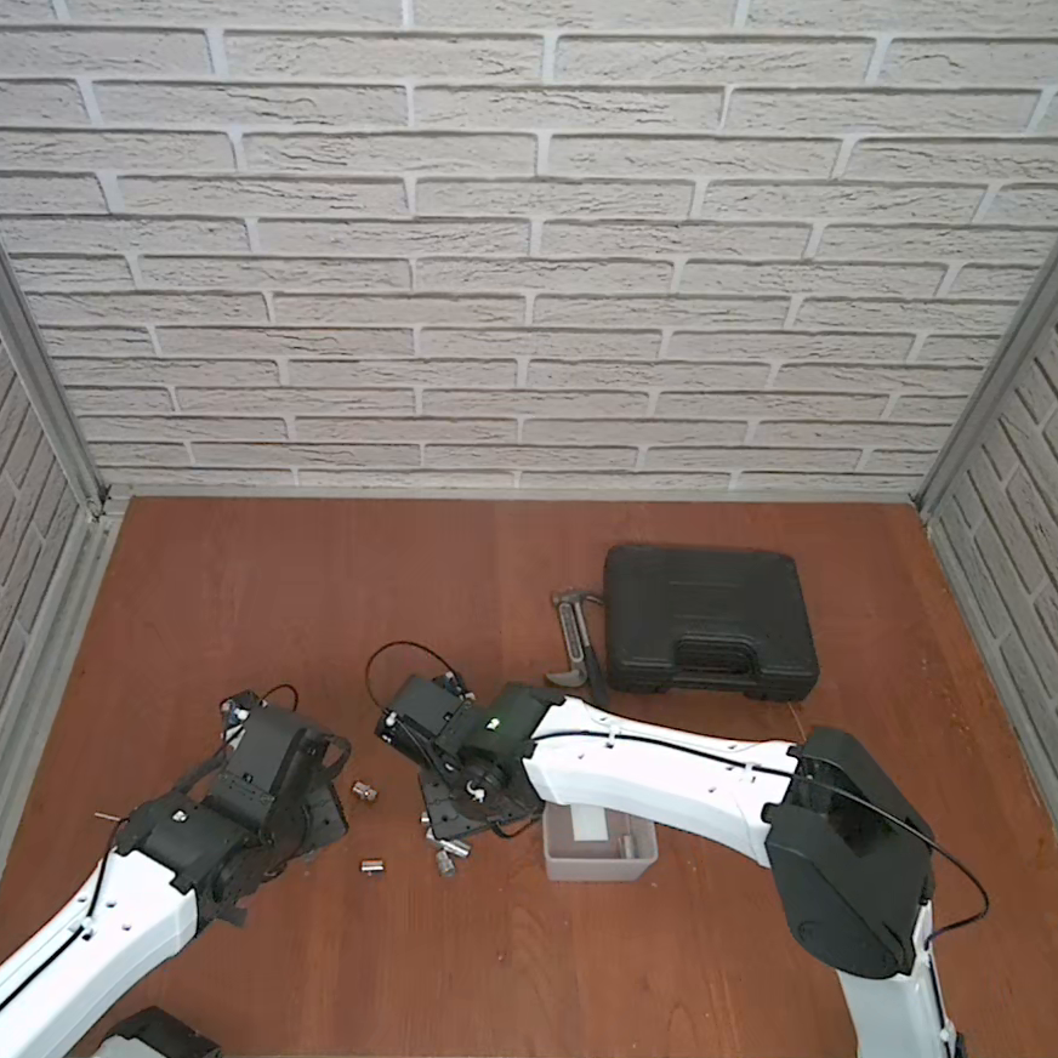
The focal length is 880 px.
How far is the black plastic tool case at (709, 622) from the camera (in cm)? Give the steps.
Endpoints: (605, 614), (813, 630)
Real size ≈ 24.1 cm
Size in the image = √((813 - 605)² + (630 - 614)²) = 209 px
Distance = focal length × real size / size in the image = 880 × 24.1 / 209 = 101.5 cm
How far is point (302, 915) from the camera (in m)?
0.86
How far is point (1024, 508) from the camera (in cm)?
107.4
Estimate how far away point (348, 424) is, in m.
1.18
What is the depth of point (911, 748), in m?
0.99
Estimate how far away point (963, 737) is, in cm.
99.8
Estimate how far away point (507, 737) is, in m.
0.63
